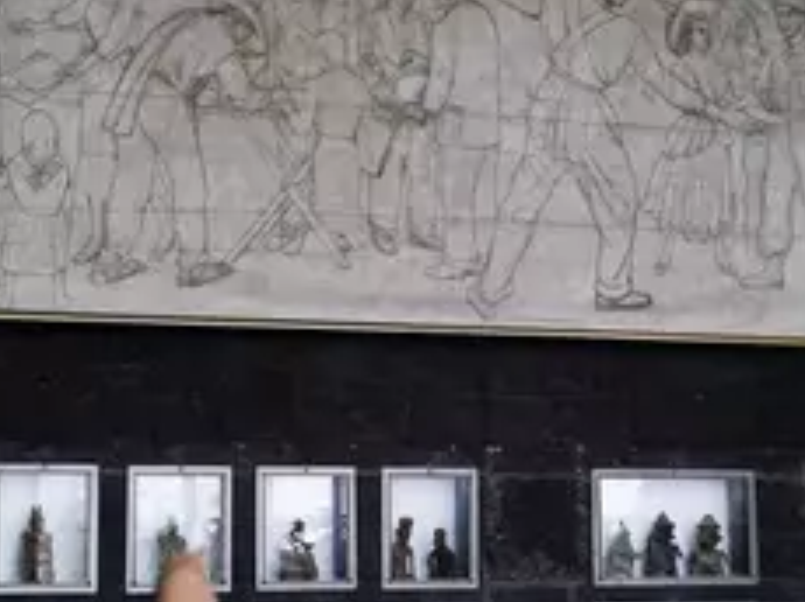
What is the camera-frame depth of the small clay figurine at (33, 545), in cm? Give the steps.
Edge pixels: (32, 505), (37, 585)
Actual size parallel to the image plane ≈ 32.1 cm
Size in the image = √((37 - 32)² + (585 - 505)²) = 80 px
Focal length ≈ 2210 px
Distance = focal length × actual size / size in the image = 2210 × 32.1 / 80 = 886.8 cm
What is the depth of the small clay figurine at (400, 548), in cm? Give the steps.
Edge pixels: (400, 516), (402, 581)
Actual size parallel to the image plane ≈ 27.6 cm
Size in the image = √((402 - 400)² + (581 - 516)²) = 65 px
Distance = focal length × actual size / size in the image = 2210 × 27.6 / 65 = 938.4 cm
